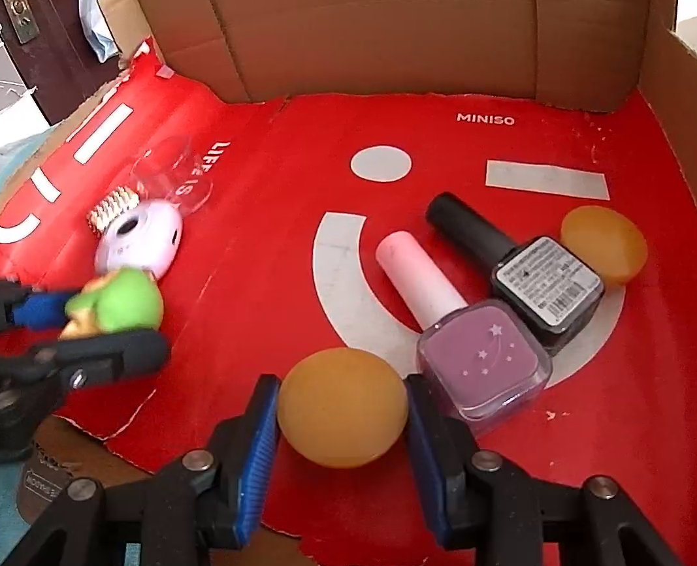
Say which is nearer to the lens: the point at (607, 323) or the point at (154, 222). the point at (607, 323)
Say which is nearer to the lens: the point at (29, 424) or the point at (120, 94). the point at (29, 424)
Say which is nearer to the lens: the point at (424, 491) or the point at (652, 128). the point at (424, 491)
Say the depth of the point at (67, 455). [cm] ~9.9 centimetres
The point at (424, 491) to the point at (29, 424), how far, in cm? ~10.5 centimetres
